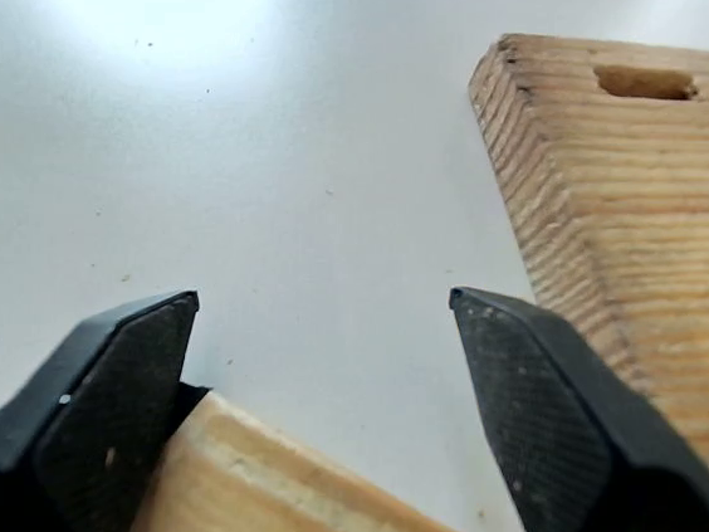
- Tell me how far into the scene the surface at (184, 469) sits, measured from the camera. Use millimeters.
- 78 mm
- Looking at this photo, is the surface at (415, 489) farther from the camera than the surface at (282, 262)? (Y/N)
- N
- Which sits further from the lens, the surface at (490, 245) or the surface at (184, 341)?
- The surface at (490, 245)
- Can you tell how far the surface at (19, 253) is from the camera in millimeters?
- 106 mm
